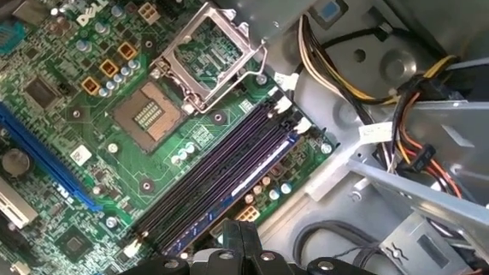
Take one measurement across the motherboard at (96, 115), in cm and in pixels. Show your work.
Actual span ≈ 21.6 cm
Edges: (12, 24), (217, 244)
Apparent span = √((217 - 12)² + (244 - 24)²) = 301 px
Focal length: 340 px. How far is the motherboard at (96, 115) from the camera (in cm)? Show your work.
Depth = focal length · actual span / apparent span = 340 · 21.6 / 301 = 24.4 cm
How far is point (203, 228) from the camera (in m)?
0.23
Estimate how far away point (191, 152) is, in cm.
24.7
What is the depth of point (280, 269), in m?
0.11
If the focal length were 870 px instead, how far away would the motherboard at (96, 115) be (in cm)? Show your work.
Depth = focal length · actual span / apparent span = 870 · 21.6 / 301 = 62.4 cm
